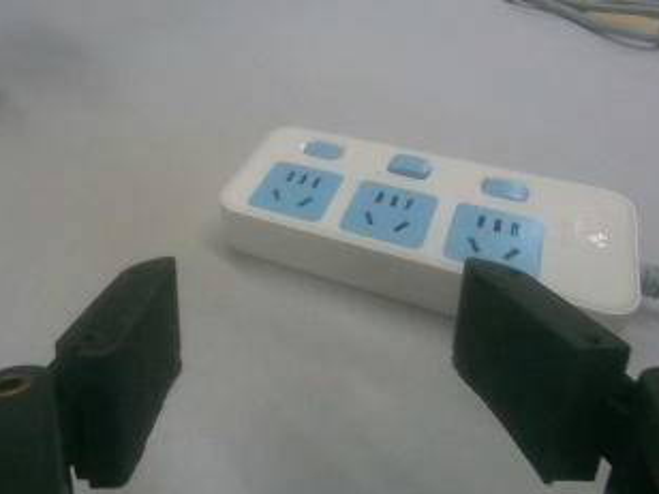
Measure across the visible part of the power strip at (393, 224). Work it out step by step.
Actual size ≈ 16.6 cm
Opposite edges: (225, 189), (638, 275)
Size in the image = √((638 − 225)² + (275 − 189)²) = 422 px
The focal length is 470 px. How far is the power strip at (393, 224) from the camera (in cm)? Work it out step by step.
Distance = focal length × actual size ÷ size in the image = 470 × 16.6 ÷ 422 = 18.5 cm
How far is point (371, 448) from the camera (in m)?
0.161
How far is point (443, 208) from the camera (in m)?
0.195
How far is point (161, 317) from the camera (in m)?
0.087
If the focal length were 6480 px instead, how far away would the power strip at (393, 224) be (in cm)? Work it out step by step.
Distance = focal length × actual size ÷ size in the image = 6480 × 16.6 ÷ 422 = 254.9 cm
